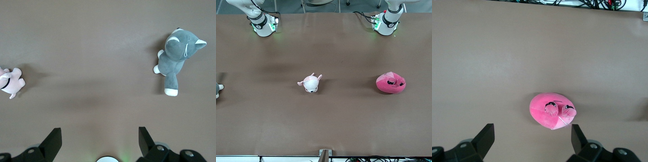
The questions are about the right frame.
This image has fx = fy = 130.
Input: Is the pink toy seen at (551, 110) right of the gripper or left of it?
Output: right
Input: How far forward is the pink toy seen at (551, 110), measured from the fingertips along where the gripper points? In cm, please.
Output: about 26.8 centimeters
